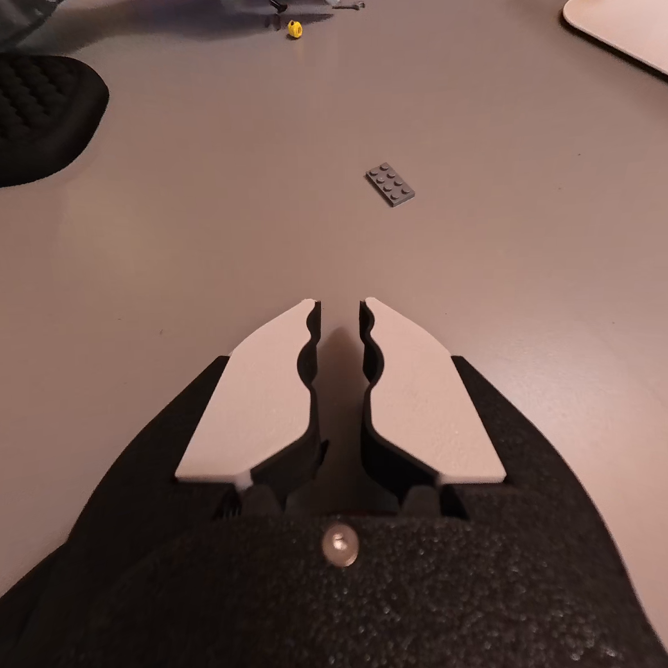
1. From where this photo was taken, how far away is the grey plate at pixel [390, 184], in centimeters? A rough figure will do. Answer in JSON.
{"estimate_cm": 19}
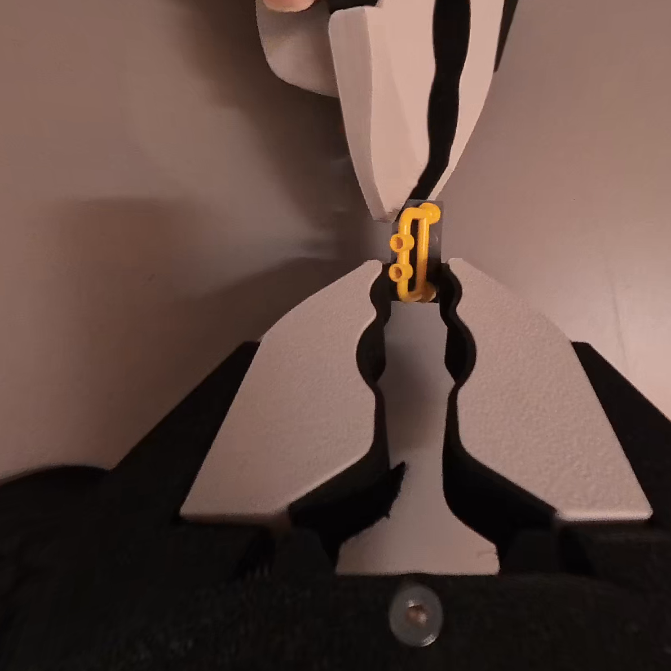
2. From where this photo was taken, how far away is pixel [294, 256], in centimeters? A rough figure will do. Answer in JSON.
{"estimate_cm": 20}
